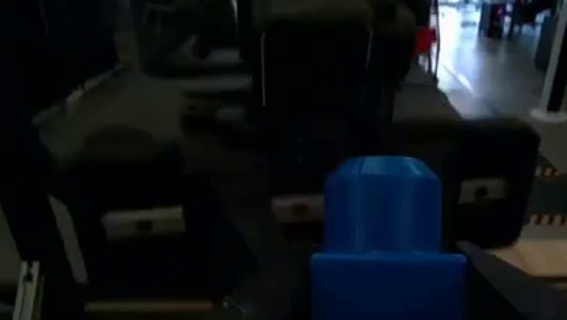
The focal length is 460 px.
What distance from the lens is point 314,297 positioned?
8.6 cm

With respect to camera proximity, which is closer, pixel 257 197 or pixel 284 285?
pixel 284 285

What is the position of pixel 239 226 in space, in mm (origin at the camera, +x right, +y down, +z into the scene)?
(-14, 22, 151)

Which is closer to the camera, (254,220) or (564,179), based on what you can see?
(254,220)

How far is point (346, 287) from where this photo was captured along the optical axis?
85mm

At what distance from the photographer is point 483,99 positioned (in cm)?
384.0

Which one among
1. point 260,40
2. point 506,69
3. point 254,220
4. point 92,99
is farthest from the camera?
point 506,69

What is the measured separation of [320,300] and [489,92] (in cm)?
435.9

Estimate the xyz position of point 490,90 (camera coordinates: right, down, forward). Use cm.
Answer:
(187.3, -62.9, 402.7)

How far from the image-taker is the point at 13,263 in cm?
212.5

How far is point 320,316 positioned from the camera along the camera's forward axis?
3.37 inches

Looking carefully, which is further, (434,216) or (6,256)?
(6,256)

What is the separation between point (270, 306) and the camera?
72 millimetres

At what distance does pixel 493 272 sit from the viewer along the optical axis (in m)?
0.082

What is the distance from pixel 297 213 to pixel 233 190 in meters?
0.030

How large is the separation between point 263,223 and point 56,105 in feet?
12.918

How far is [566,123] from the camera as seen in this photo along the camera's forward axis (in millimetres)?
3464

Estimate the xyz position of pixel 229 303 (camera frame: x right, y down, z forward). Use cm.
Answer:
(-0.8, 2.3, 7.4)

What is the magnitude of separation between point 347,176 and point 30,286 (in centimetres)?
54.6

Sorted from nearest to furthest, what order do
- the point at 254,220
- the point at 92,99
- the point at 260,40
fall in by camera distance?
the point at 254,220, the point at 260,40, the point at 92,99

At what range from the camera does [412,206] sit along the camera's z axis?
9.0cm

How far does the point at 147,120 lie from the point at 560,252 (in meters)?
0.835

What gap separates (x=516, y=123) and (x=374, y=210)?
12.2cm
